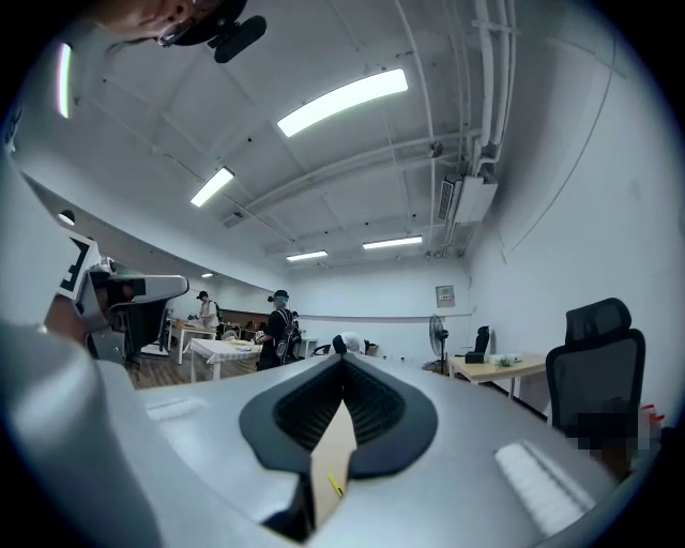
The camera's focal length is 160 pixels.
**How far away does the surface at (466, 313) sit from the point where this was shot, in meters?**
The camera is 3.649 m from the surface at (466, 313).

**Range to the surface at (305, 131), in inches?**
Approximately 71.1 in.

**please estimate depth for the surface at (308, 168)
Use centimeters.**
The surface at (308, 168) sits about 242.6 cm away.

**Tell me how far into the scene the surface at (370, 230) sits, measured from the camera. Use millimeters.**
The camera is 3899 mm from the surface at (370, 230).

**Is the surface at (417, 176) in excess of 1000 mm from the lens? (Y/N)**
Y

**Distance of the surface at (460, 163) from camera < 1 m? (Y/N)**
N

